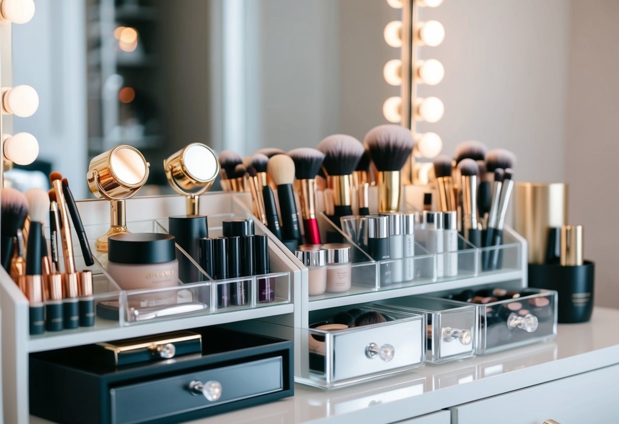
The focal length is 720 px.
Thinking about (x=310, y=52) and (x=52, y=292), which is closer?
(x=52, y=292)

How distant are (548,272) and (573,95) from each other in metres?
0.51

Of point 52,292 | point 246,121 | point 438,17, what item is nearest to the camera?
point 52,292

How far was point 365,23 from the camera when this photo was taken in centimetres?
124

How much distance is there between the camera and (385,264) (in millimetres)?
982

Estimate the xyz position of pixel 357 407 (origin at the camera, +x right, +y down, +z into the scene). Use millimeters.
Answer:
(52, 210, 771)

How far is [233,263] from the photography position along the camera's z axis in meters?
0.84

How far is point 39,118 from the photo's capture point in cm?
90

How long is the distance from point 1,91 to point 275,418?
19.7 inches

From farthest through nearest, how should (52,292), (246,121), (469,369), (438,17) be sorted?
1. (438,17)
2. (246,121)
3. (469,369)
4. (52,292)

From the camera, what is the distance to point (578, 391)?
0.98 m

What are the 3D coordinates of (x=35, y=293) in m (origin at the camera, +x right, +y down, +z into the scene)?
(-0.27, 0.08, 0.70)

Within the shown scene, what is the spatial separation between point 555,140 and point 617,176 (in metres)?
0.16

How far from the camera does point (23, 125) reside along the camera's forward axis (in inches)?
34.9

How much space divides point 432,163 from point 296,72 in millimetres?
315

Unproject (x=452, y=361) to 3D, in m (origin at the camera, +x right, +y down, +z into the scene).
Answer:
(0.19, 0.20, 0.96)

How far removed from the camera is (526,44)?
1.49 meters

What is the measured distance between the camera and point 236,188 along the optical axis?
3.44 ft

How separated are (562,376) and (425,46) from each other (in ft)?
2.15

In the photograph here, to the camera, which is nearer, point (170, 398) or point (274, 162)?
point (170, 398)

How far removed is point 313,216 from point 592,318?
1.76 feet

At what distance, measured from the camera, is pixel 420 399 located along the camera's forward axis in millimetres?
811

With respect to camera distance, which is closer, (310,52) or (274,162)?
(274,162)
